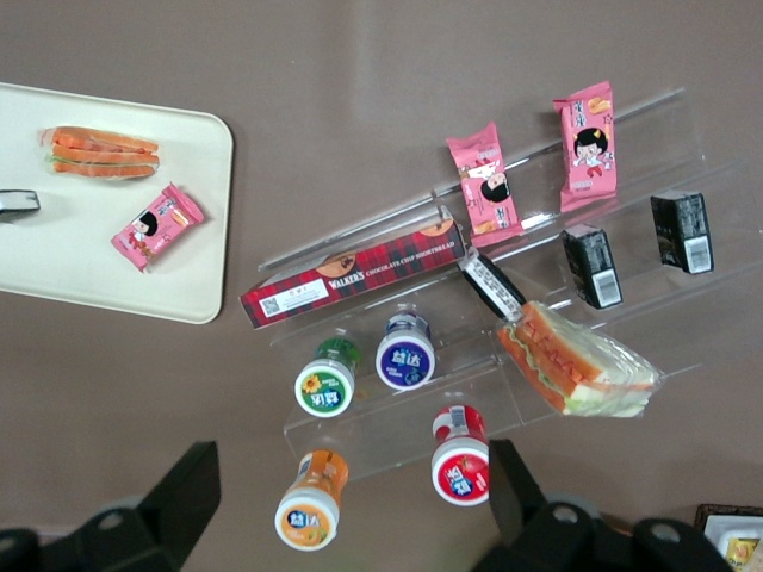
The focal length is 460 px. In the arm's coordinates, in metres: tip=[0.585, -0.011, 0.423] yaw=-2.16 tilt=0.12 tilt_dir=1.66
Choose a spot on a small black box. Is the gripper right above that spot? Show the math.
Small black box: pixel (587, 244)
Spot straight below the gripper: (408, 274)
Gap right in the image ≈ 0.163 m
Gap up in the image ≈ 0.032 m
Image right, in the arm's axes = (cos(yaw), sin(yaw)) = (cos(-2.16), sin(-2.16)) = (-0.556, -0.831)
Image up, in the arm's axes = (-sin(yaw), cos(yaw)) = (0.831, -0.556)
Move = gap right × image right + gap up × image up = 0.163 × (-0.556, -0.831) + 0.032 × (0.831, -0.556) = (-0.064, -0.153) m
Target = tip + move = (0.585, -0.011) + (-0.064, -0.153) = (0.521, -0.164) m
Length of the move = √((-0.064)² + (-0.153)²) = 0.166 m
Lined up (within 0.02 m)? 0.166 ≥ 0.02, so no
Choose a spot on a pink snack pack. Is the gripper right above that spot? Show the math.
Pink snack pack: pixel (587, 112)
Spot straight below the gripper: (408, 274)
Gap right in the image ≈ 0.180 m
Gap up in the image ≈ 0.157 m
Image right, in the arm's axes = (cos(yaw), sin(yaw)) = (cos(-2.16), sin(-2.16)) = (-0.556, -0.831)
Image up, in the arm's axes = (-sin(yaw), cos(yaw)) = (0.831, -0.556)
Move = gap right × image right + gap up × image up = 0.180 × (-0.556, -0.831) + 0.157 × (0.831, -0.556) = (0.030, -0.237) m
Target = tip + move = (0.585, -0.011) + (0.030, -0.237) = (0.615, -0.248) m
Length of the move = √(0.030² + (-0.237)²) = 0.239 m
Lined up (within 0.02 m)? 0.239 ≥ 0.02, so no
